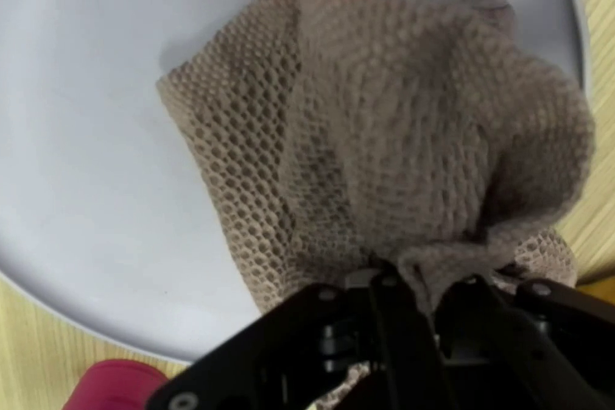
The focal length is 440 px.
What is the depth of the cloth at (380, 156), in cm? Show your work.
Real size: about 12.4 cm
Endpoints: (193, 156), (590, 156)
Apparent size = 590 - 193 = 397 px
Depth = focal length * real size / apparent size = 440 * 12.4 / 397 = 13.7 cm
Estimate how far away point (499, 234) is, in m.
0.131
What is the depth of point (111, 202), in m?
0.204
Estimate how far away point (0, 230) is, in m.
0.203
